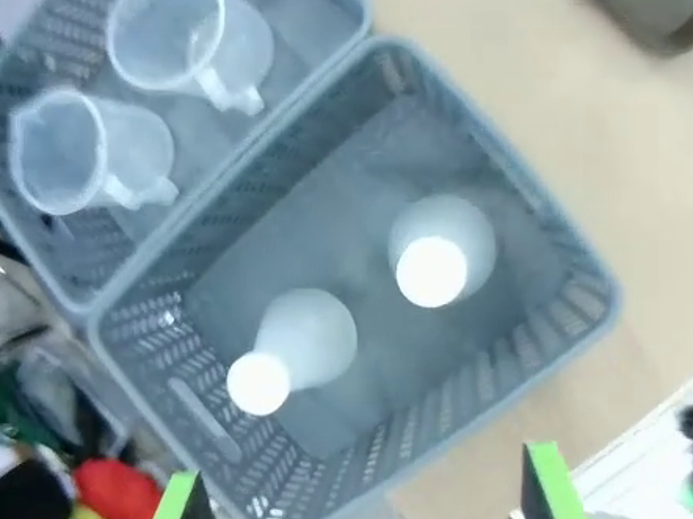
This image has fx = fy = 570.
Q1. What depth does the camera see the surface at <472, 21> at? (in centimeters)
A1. 43.1 cm or so.

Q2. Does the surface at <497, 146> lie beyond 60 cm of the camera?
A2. nope

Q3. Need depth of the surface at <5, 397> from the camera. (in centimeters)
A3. About 147.4 cm from the camera.

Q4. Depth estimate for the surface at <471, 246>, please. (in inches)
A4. It's 15.1 in away.

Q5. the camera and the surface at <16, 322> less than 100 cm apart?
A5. nope

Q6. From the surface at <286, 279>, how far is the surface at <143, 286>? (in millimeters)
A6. It comes to 127 mm.

